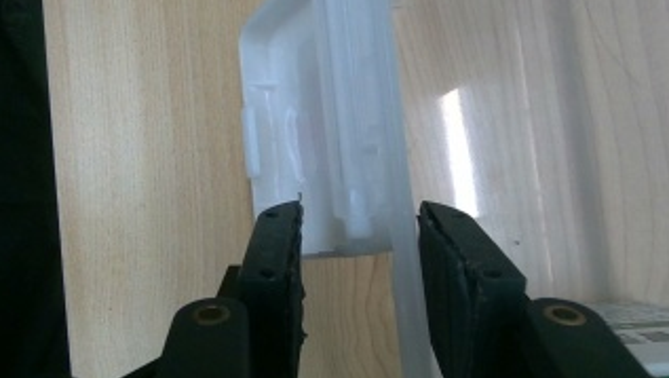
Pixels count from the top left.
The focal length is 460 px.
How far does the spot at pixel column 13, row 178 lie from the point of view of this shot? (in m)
Around 0.226 m.
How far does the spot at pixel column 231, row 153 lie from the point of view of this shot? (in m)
Around 0.182 m.
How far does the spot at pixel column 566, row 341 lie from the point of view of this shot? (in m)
Around 0.065 m.
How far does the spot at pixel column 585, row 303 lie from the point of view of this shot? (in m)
Around 0.168 m.
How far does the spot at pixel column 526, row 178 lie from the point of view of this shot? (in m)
Around 0.175 m.
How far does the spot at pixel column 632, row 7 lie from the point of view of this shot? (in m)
Around 0.180 m.
